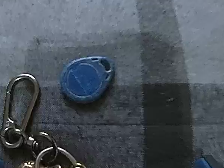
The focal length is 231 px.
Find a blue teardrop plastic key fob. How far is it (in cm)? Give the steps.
Pixel: (88, 80)
Edges: (59, 80), (112, 80)
Size in the image = 112 - 59 = 53 px
Real size ≈ 3.1 cm
Depth = focal length · real size / size in the image = 231 · 3.1 / 53 = 13.5 cm
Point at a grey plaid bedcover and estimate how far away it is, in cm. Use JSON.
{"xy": [217, 0], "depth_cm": 15.3}
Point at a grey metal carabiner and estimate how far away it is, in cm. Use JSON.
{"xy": [28, 126], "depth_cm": 12.5}
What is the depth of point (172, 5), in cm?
15.1
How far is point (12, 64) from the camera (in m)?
0.14
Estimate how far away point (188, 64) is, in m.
0.14
